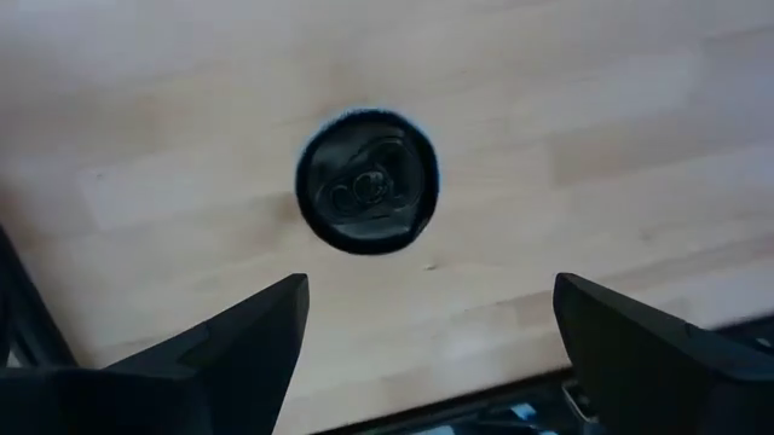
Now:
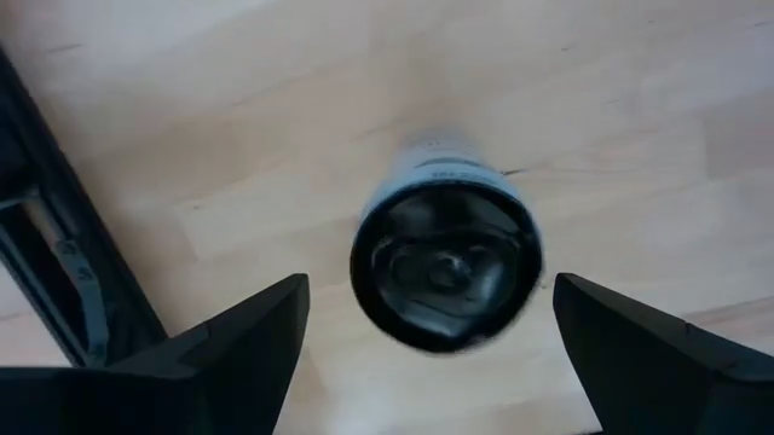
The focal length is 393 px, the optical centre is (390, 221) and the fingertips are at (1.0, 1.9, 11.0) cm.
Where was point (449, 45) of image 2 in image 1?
[364, 56]
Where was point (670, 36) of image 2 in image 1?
[532, 78]
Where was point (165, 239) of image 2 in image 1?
[58, 208]
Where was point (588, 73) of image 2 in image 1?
[473, 96]
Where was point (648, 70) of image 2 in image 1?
[517, 100]
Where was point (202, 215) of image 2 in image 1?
[104, 186]
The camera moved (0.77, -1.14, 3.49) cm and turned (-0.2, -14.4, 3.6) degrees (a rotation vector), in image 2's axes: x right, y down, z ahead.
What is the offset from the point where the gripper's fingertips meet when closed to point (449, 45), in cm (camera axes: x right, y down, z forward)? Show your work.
In image 1: (364, 56)
Lens distortion: small
Corrected for the turn = (364, 56) rotated by (0.2, 14.4, -3.6) degrees = (453, 51)
Shift in y = 51 − 45 = 6 px, too small to triangulate
Estimated depth ≈ 22.8 cm
Right of the camera = (x − centre x) × depth ÷ focal length = (449 − 390) × 22.8 ÷ 393 = 3.4 cm
Down from the camera = (y − centre y) × depth ÷ focal length = (45 − 221) × 22.8 ÷ 393 = -10.2 cm
Offset = (right, down, depth) − fingertips = (3.4, -10.2, 22.8) − (1.0, 1.9, 11.0) = (2.4, -12.1, 11.8) cm
Is that point where the fingertips would close? no
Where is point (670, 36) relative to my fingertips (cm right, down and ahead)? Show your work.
In image 1: (532, 78)
Lens distortion: small, but the point shifts too little to triangulate reliably
Estimated depth ≈ 21.7 cm
Right of the camera ≈ 15.7 cm
Down from the camera ≈ -10.4 cm
Offset = (right, down, depth) − fingertips = (15.7, -10.4, 21.7) − (1.0, 1.9, 11.0) = (14.7, -12.3, 10.7) cm
Is that point where the fingertips would close? no
